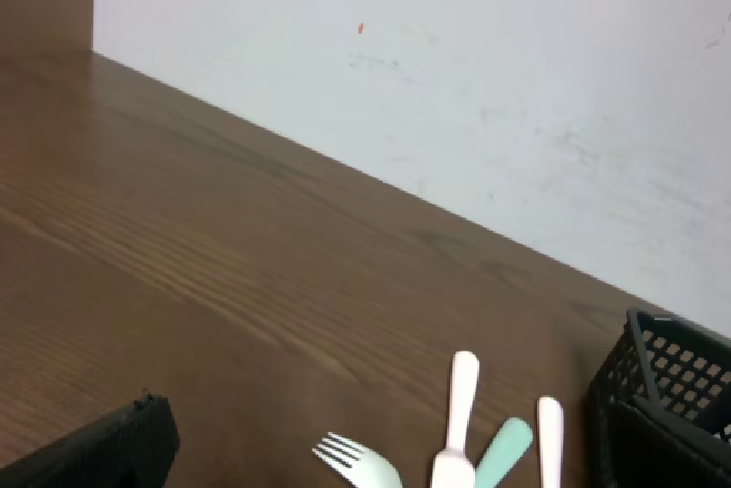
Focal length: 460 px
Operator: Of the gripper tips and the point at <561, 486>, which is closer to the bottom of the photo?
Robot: The point at <561, 486>.
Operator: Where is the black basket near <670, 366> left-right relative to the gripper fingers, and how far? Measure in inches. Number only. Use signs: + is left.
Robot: -9.1
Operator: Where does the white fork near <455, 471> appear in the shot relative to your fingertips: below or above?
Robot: Below.
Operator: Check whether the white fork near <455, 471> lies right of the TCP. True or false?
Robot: True.
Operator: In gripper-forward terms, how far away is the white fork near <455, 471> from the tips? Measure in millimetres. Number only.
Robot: 138
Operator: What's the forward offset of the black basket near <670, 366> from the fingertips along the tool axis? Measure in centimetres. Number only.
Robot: 22.8
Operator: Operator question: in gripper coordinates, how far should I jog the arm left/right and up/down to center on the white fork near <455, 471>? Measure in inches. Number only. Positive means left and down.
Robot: (-1.8, 7.3)
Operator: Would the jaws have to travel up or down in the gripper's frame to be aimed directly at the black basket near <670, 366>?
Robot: down
